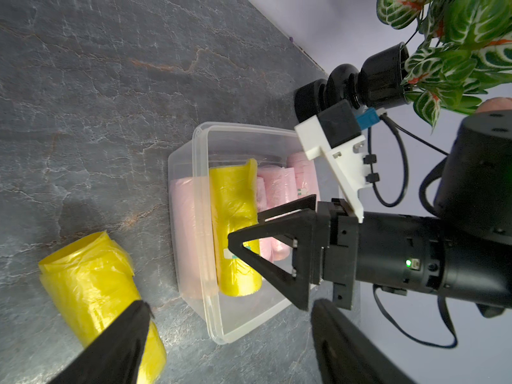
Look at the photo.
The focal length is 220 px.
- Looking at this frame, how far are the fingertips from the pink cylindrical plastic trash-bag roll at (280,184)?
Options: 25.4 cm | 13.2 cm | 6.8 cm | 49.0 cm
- 25.4 cm
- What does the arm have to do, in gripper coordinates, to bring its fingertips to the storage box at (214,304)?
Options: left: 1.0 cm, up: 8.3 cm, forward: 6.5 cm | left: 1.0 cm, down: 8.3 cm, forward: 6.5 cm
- left: 1.0 cm, down: 8.3 cm, forward: 6.5 cm
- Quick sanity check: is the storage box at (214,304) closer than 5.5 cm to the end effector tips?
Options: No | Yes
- No
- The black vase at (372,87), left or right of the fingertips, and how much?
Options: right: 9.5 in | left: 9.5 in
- right: 9.5 in
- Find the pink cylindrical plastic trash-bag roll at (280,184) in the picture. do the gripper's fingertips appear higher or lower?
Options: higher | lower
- lower
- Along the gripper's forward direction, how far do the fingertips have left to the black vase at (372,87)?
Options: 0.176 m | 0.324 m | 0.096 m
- 0.324 m
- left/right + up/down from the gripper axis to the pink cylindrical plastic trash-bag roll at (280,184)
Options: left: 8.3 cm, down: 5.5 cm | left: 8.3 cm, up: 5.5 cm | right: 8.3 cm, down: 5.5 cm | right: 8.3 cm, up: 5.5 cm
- right: 8.3 cm, down: 5.5 cm
